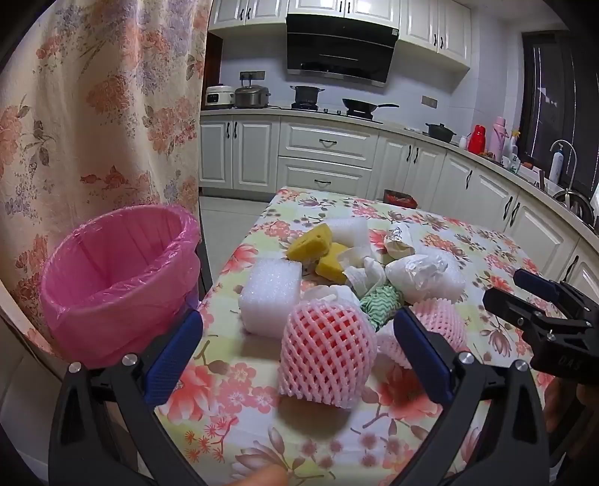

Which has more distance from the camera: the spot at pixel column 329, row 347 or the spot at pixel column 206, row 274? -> The spot at pixel column 206, row 274
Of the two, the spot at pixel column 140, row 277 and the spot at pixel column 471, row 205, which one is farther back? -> The spot at pixel column 471, row 205
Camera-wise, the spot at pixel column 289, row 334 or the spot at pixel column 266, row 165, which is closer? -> The spot at pixel column 289, row 334
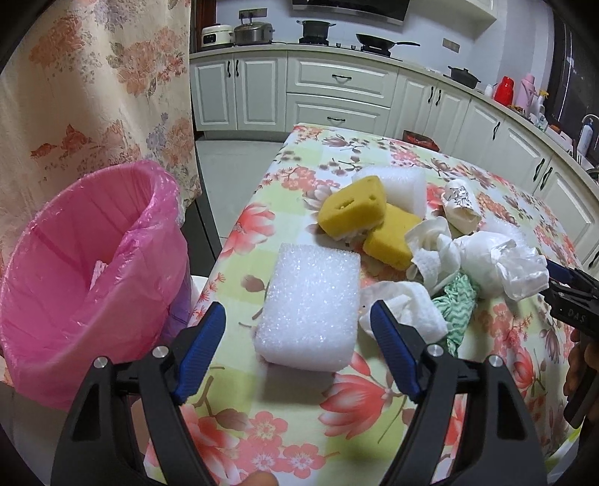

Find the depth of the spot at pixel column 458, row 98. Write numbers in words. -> One hundred seven centimetres
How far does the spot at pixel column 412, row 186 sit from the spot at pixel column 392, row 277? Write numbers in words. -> Ten centimetres
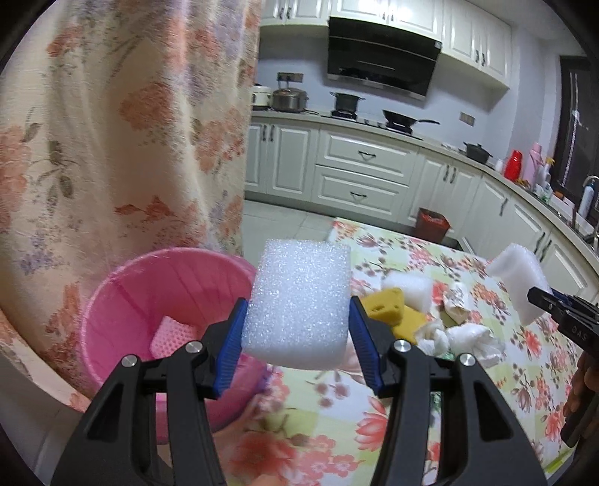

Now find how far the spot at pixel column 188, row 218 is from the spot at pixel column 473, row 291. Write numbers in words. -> Fifty-nine centimetres
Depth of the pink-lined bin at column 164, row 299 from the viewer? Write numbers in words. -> Thirty-two centimetres
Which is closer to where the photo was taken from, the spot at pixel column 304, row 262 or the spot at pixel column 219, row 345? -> The spot at pixel column 219, row 345
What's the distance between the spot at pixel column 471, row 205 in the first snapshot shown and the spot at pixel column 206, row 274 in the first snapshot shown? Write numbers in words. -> One hundred fifty centimetres
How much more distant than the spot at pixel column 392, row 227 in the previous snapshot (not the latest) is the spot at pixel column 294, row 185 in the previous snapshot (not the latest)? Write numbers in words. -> Nine centimetres
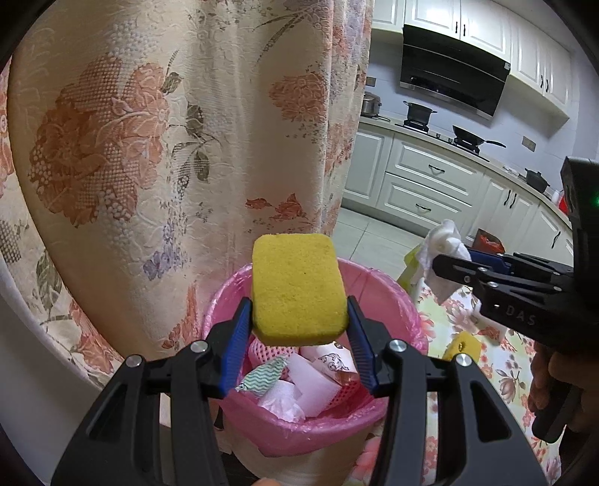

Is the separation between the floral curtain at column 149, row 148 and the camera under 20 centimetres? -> Yes
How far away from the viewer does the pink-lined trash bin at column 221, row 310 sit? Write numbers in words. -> Twenty-five centimetres
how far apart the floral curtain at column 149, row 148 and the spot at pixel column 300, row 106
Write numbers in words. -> Nineteen centimetres
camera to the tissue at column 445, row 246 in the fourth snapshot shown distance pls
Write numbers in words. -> Fifteen centimetres
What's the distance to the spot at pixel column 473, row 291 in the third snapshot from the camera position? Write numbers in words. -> Thirty-nine centimetres
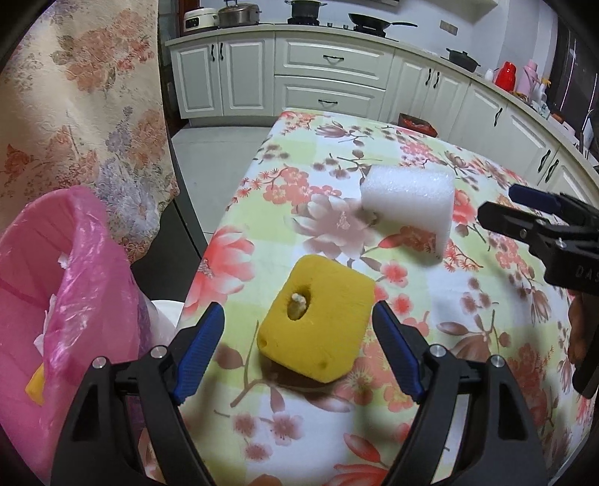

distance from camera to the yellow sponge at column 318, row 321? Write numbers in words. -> Twelve centimetres
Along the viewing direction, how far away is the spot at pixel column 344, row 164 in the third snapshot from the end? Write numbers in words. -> One hundred sixty centimetres
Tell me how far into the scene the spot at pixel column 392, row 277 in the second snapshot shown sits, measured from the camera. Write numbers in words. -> Twenty centimetres
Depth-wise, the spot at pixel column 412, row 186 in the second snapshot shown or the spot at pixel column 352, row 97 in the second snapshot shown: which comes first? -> The spot at pixel column 412, row 186 in the second snapshot shown
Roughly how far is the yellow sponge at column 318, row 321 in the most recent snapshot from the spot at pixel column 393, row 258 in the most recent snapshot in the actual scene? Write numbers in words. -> Ten centimetres
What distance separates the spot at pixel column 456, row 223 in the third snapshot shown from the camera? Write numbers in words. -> One hundred fifty-six centimetres
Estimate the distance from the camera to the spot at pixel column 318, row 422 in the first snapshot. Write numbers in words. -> Sixteen centimetres
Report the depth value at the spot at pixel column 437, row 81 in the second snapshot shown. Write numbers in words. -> One hundred four centimetres
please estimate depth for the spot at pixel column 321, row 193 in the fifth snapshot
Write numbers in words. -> Twenty-two centimetres
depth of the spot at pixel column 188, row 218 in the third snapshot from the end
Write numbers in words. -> Thirty-five centimetres
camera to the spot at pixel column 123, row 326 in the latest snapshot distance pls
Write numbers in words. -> Ten centimetres
